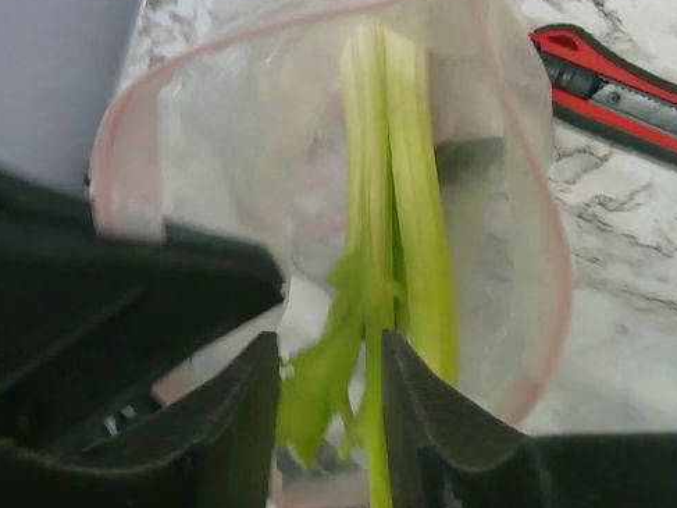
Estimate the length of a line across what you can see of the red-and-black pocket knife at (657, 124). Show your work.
Real span ≈ 3.1 cm
Endpoints: (645, 153), (675, 86)
Span in the image = √((675 − 645)² + (153 − 86)²) = 73 px
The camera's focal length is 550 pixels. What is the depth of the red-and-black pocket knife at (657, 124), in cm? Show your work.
Distance from the camera = focal length × real span ÷ span in the image = 550 × 3.1 ÷ 73 = 23.4 cm
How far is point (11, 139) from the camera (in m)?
0.476
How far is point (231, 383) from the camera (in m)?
0.105
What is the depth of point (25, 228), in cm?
12.0
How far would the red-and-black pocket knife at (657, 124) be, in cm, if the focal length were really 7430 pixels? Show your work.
Distance from the camera = focal length × real span ÷ span in the image = 7430 × 3.1 ÷ 73 = 315.5 cm
